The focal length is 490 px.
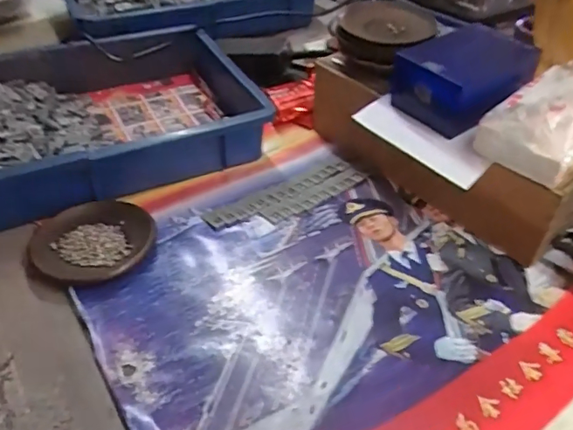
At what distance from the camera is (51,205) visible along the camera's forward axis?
1.745 ft

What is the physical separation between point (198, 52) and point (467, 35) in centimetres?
39.4

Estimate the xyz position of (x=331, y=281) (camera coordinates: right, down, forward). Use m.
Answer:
(0.045, 0.066, 0.484)

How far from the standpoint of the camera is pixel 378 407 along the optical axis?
38.6cm

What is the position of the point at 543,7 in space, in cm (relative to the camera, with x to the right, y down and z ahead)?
(28.6, -23.1, 53.1)

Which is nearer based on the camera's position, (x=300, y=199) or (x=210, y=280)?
(x=210, y=280)

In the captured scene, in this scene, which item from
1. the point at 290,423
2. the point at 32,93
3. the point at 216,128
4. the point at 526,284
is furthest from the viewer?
the point at 32,93

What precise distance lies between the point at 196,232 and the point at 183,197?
0.213 feet

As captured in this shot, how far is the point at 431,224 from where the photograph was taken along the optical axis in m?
0.544

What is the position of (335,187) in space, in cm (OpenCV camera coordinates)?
(6.0, -3.3, 59.4)

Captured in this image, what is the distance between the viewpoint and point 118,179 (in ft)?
1.722

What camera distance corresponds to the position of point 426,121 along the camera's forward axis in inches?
20.19

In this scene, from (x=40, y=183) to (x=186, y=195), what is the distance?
15.0cm

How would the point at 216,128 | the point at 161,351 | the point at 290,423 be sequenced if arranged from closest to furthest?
the point at 290,423
the point at 161,351
the point at 216,128

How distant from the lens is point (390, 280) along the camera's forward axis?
1.593ft

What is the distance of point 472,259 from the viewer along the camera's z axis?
1.662ft

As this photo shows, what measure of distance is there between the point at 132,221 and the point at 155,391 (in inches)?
7.96

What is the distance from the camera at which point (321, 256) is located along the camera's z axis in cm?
51.2

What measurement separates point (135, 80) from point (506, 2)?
1.369 meters

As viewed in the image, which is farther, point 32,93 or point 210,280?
point 32,93

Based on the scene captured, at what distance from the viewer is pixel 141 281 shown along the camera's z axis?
0.483 metres

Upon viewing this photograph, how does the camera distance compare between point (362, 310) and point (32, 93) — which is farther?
point (32, 93)

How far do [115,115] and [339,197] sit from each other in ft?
1.137
